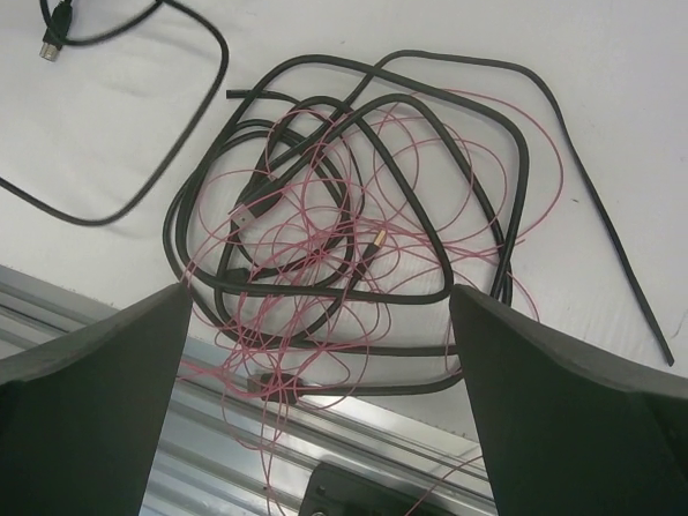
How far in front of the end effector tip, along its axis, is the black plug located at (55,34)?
Approximately 31.3 centimeters
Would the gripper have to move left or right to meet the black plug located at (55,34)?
Left
